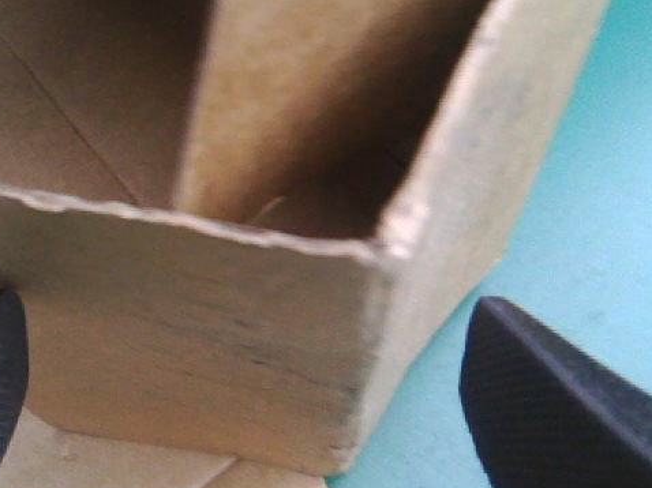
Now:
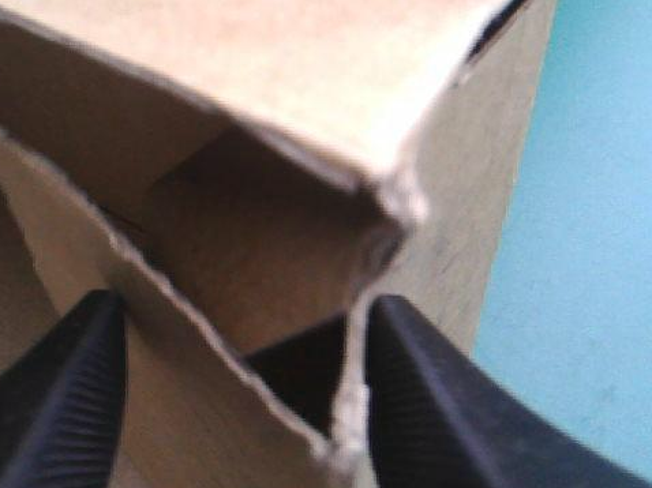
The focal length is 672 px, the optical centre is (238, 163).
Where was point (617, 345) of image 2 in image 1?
[610, 280]
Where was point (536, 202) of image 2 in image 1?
[574, 140]
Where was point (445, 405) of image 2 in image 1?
on the gripper
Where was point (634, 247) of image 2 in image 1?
out of view
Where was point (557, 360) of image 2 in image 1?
[548, 278]
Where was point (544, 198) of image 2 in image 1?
[583, 139]
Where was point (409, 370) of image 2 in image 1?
on the gripper
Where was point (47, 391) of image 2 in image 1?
on the gripper
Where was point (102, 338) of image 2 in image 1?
on the gripper
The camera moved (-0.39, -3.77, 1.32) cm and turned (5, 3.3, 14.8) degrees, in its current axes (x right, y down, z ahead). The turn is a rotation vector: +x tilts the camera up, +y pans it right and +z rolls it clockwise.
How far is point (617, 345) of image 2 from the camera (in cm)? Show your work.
In image 1: (610, 280)
Lens distortion: small
With the camera's turn undone = (610, 280) rotated by (-5, -3.3, -14.8) degrees = (590, 243)
Disparity in y = 243 - 345 = -102 px
Pixels from centre = 243 - 163 = 80 px
Depth = (focal length * move down - pixels from centre * move ahead) / disparity = (672 * (-3.77) - 80 * 1.32) / (-102) = (-2533.44 - 105.6) / (-102) = -2639.04 / (-102) = 25.9 cm
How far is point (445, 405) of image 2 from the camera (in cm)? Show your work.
In image 1: it moves with the camera, so can't triangulate
Estimated depth ~ 8.4 cm
